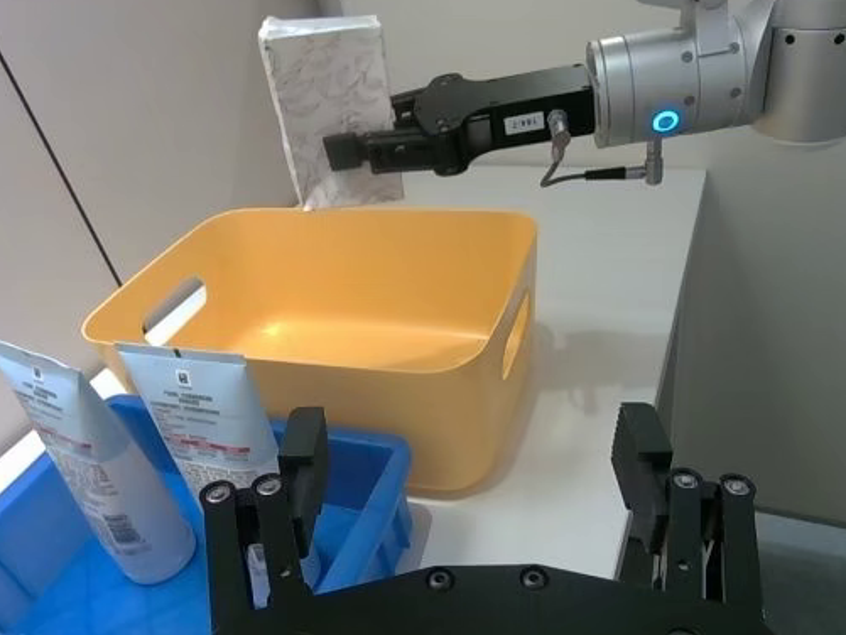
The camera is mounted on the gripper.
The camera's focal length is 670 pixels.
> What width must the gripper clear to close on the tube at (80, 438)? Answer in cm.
4 cm wide.
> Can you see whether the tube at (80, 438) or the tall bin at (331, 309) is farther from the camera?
The tall bin is further away.
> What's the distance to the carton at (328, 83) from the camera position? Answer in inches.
It's roughly 14 in from the lens.
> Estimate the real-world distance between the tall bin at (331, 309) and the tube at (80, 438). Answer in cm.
They're about 28 cm apart.
